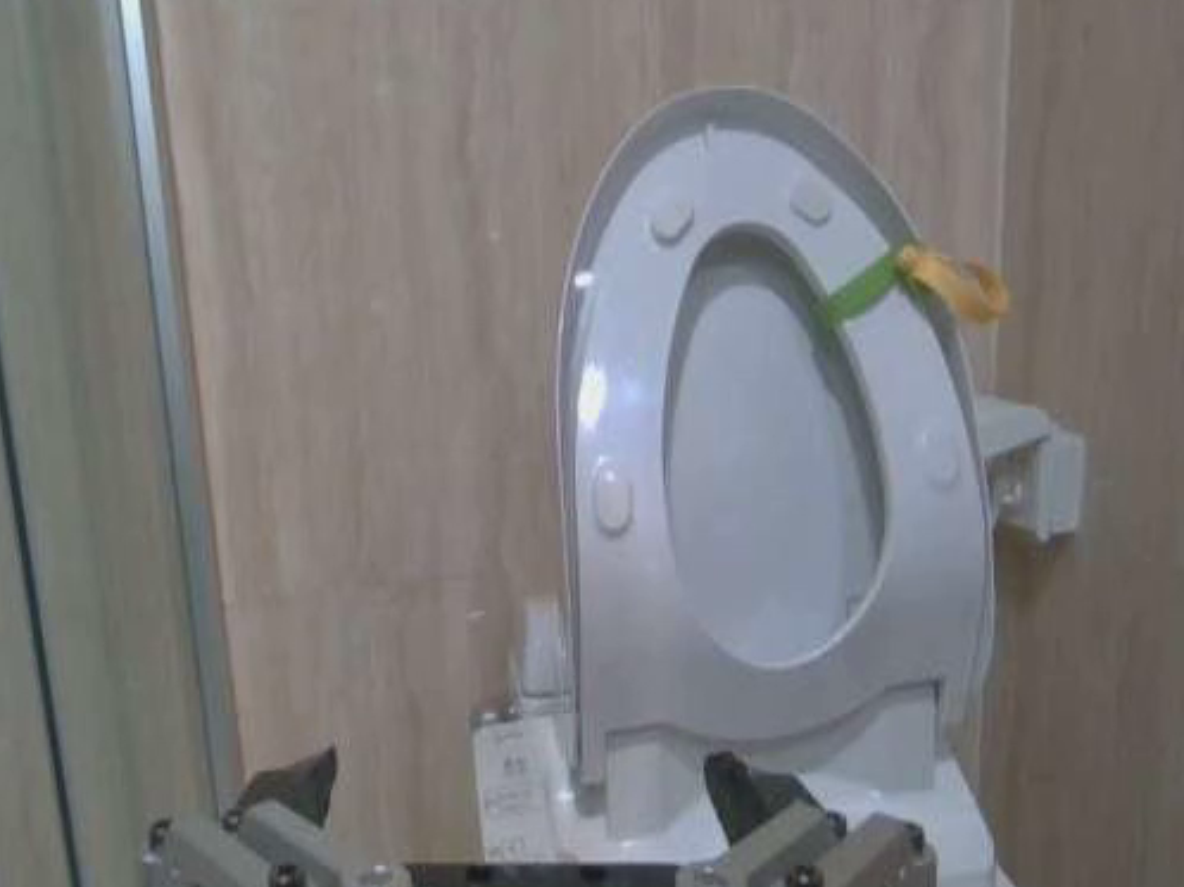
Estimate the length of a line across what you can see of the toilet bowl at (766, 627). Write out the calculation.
Actual size ≈ 46.6 cm
Opposite edges: (518, 688), (989, 573)
Apparent size = √((989 − 518)² + (688 − 573)²) = 485 px
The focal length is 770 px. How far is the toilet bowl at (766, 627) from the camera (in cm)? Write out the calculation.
Depth = focal length × actual size / apparent size = 770 × 46.6 / 485 = 74.0 cm
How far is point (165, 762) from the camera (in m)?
0.94
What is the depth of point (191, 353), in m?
0.97
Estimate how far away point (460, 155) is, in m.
0.96
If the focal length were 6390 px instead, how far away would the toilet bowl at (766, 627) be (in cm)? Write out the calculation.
Depth = focal length × actual size / apparent size = 6390 × 46.6 / 485 = 614.0 cm
